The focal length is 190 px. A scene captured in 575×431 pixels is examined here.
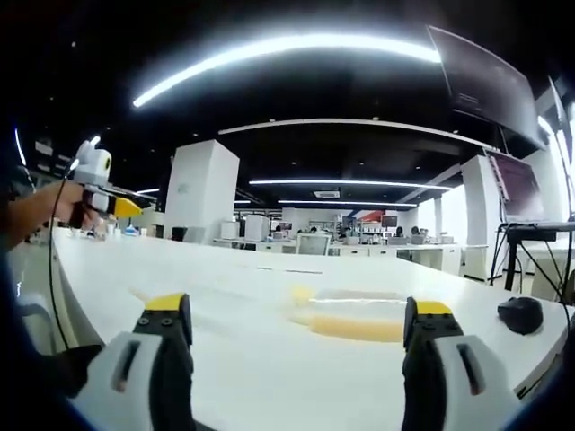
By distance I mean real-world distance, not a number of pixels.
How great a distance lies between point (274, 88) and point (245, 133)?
3.951ft

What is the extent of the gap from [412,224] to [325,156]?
11.254 ft

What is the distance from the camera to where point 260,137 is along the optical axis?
127.92 inches

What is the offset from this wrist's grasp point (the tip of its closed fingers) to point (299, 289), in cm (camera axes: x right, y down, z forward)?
(-0.7, 10.5, 27.6)

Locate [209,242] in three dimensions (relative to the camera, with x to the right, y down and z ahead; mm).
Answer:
(-1512, 429, 3002)

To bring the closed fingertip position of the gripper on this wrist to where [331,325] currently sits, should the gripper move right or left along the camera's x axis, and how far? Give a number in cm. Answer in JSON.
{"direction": "right", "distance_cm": 3.2}

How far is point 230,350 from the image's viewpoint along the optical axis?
0.146 meters

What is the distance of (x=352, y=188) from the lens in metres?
5.011

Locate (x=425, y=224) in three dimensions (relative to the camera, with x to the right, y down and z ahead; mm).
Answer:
(3916, 186, 4879)

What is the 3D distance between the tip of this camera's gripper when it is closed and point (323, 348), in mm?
92

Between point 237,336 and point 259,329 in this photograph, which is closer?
point 237,336

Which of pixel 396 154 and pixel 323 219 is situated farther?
pixel 323 219

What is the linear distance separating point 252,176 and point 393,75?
4.279 m

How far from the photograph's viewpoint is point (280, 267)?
69.5 cm

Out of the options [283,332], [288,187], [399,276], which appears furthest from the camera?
[288,187]

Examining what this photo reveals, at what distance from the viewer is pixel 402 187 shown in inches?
189.72

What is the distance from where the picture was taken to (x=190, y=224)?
2.898 meters

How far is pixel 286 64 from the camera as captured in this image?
5.452ft

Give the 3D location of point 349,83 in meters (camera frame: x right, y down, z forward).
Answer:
(0.661, -1.700, 1.899)

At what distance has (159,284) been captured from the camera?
0.975ft

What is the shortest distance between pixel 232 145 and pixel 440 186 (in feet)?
18.658

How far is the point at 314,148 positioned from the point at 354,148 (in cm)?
78.4

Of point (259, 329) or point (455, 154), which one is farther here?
point (455, 154)

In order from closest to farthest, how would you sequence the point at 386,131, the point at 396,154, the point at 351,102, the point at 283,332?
the point at 283,332
the point at 351,102
the point at 386,131
the point at 396,154

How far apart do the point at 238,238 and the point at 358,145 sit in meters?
2.736

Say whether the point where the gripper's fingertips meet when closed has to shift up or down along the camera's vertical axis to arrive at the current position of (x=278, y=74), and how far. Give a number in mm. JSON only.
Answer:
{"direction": "up", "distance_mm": 1815}

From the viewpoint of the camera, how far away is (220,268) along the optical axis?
58.1 cm
